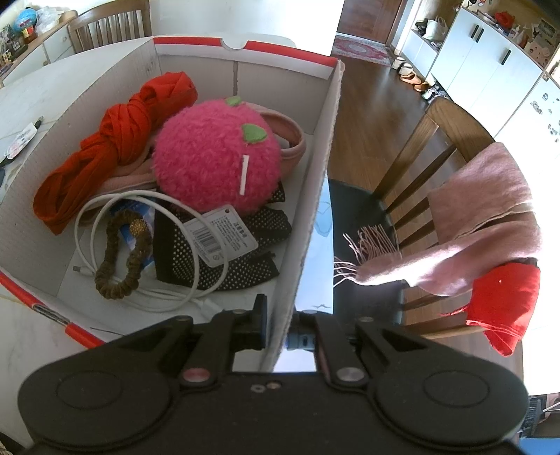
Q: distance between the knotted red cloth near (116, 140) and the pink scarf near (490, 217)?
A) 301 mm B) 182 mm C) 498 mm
C
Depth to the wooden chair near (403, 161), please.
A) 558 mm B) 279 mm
A
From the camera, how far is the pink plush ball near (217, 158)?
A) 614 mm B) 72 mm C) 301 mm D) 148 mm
D
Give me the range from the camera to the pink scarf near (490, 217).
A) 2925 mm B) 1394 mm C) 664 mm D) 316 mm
D
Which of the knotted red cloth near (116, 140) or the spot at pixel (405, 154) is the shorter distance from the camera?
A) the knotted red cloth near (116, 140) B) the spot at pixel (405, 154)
A
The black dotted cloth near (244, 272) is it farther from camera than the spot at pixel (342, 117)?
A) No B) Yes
A
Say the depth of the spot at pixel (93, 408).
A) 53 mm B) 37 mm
B
